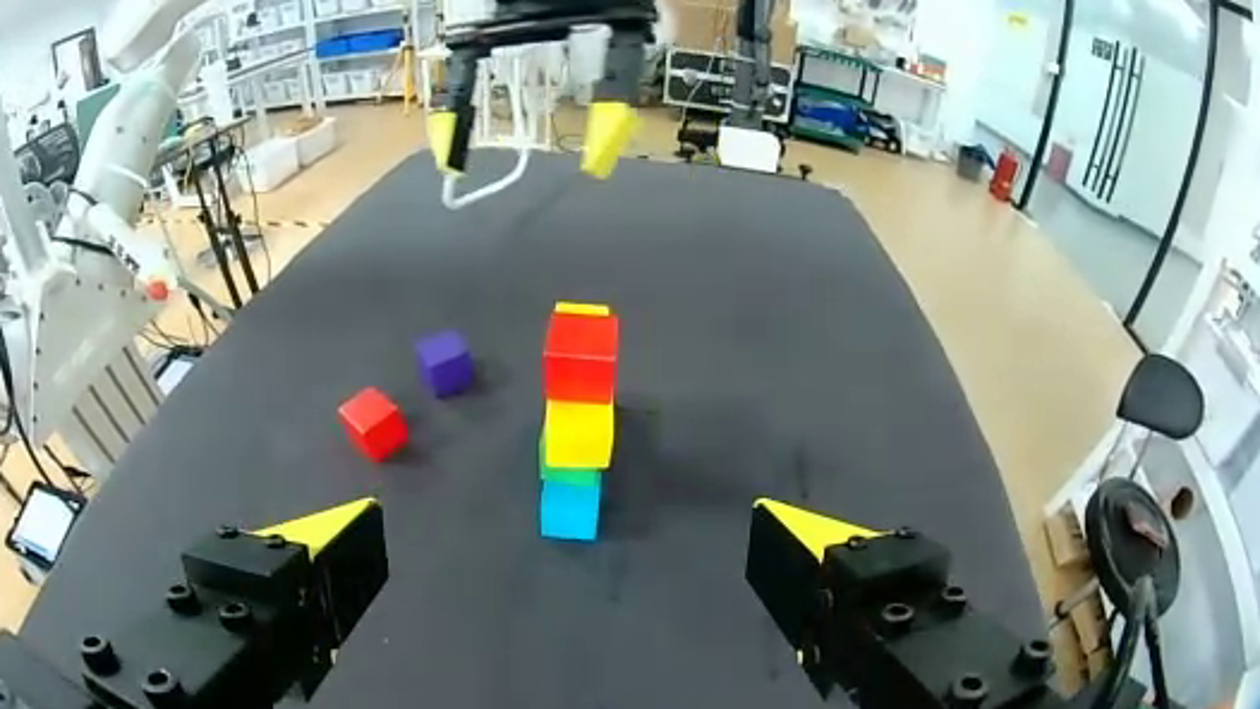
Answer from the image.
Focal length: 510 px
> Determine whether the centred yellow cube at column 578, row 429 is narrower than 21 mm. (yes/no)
No.
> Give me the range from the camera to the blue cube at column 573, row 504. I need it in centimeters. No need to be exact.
Approximately 25 cm.
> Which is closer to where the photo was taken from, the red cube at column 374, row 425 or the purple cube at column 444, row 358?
The red cube.
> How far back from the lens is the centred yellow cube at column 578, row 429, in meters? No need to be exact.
Approximately 0.23 m.
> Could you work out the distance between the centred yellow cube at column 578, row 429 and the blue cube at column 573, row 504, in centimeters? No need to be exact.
Approximately 5 cm.
